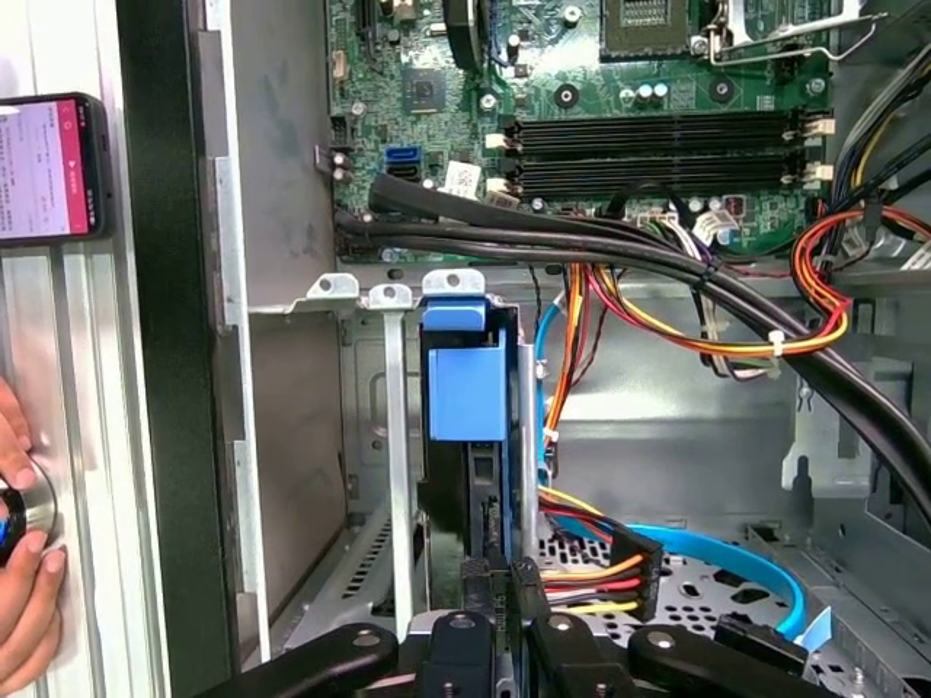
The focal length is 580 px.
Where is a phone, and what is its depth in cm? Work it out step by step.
Position in the image: (56, 195)
Endpoints: (56, 95), (56, 240)
Apparent size = 240 - 95 = 145 px
Real size ≈ 7.9 cm
Distance = focal length · real size / apparent size = 580 · 7.9 / 145 = 31.6 cm
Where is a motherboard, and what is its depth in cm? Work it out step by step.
Position in the image: (589, 108)
Endpoints: (332, 126), (824, 126)
Apparent size = 824 - 332 = 492 px
Real size ≈ 23.4 cm
Distance = focal length · real size / apparent size = 580 · 23.4 / 492 = 27.6 cm
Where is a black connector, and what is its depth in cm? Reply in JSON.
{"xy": [629, 544], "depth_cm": 17.7}
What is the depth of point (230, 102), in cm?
15.0
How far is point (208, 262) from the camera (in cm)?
15.1
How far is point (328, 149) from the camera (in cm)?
29.2
